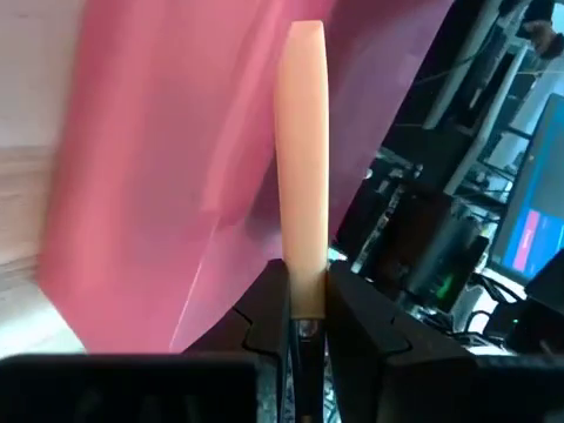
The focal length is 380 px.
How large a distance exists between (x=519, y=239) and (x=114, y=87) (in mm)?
748

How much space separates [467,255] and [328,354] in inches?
7.92

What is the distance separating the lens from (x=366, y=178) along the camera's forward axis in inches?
11.35

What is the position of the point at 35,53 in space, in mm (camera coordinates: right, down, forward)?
(-69, -44, 103)

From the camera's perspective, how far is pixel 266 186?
0.29m

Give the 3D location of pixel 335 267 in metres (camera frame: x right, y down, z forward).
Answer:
(0.014, 0.015, 0.100)

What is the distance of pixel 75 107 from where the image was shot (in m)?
0.12

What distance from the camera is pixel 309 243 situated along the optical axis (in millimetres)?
92

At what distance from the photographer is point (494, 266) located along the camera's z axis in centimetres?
65.7

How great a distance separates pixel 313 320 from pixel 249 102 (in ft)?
0.50

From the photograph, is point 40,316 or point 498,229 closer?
point 40,316

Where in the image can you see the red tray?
[181, 140]

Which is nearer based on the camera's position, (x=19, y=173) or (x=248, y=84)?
(x=19, y=173)

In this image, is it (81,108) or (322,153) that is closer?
(322,153)

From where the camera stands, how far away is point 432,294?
255 mm

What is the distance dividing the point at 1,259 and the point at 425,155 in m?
0.65

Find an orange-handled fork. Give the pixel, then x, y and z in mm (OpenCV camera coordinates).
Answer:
(303, 153), at (5, -14, 91)

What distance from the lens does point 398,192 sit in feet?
0.89

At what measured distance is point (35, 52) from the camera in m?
0.10
